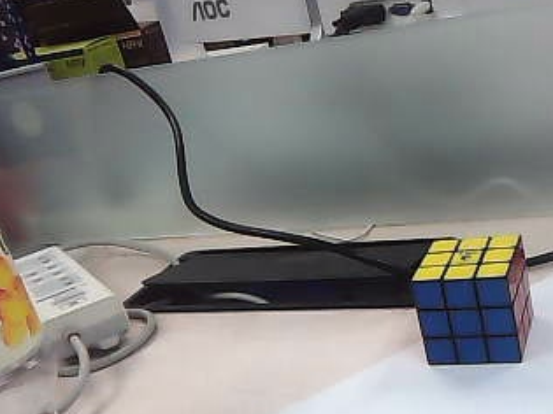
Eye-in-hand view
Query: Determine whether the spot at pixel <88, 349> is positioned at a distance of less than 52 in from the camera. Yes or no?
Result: yes
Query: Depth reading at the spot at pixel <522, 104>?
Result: I'd say 23.7 in.
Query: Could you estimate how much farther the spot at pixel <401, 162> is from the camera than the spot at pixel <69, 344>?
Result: By about 3.8 in.
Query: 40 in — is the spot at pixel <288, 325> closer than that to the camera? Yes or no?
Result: yes
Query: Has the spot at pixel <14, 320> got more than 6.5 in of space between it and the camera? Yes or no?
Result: yes
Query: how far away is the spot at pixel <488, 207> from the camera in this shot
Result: Estimated at 25.7 in.
